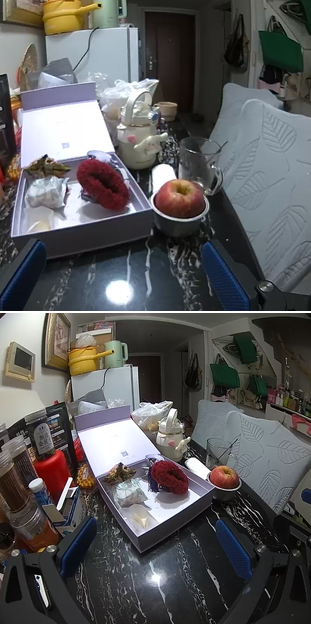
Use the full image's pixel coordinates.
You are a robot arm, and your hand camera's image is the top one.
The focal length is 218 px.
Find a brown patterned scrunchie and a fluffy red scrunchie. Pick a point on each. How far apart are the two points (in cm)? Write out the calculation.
Brown patterned scrunchie: at (47, 166), depth ≈ 41.0 cm
Fluffy red scrunchie: at (102, 183), depth ≈ 38.6 cm
Gap across the image ≈ 11.7 cm
Depth gap = 41.0 - 38.6 = 2.4 cm
Straight-line distance = √(gap across the image² + depth gap²) = √(11.7² + 2.4²) = 11.9 cm
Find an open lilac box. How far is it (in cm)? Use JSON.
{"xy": [79, 238], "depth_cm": 31.4}
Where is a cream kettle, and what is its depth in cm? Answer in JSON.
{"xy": [139, 136], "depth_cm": 49.1}
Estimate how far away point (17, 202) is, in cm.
35.6
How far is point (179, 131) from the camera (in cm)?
81.0
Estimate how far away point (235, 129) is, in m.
0.816
